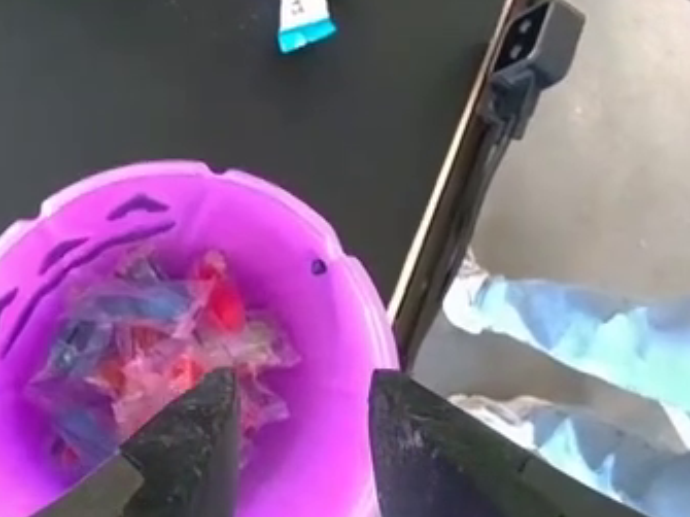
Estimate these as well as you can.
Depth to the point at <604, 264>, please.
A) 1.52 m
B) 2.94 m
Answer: A)
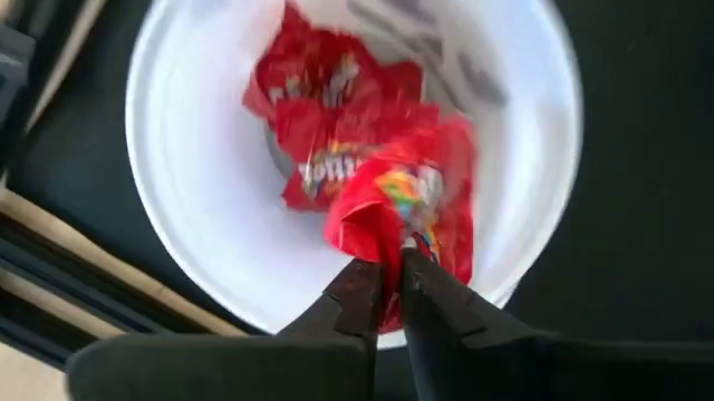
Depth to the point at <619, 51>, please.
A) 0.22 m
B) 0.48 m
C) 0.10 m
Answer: A)
